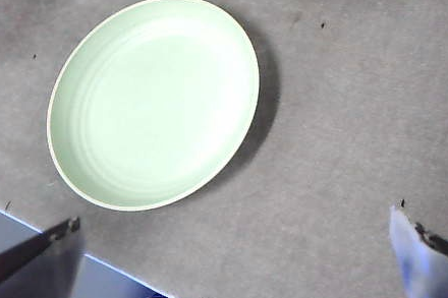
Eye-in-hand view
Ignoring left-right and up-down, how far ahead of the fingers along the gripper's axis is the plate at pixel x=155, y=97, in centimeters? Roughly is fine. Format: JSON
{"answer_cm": 28}

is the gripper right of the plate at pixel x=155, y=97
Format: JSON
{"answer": true}

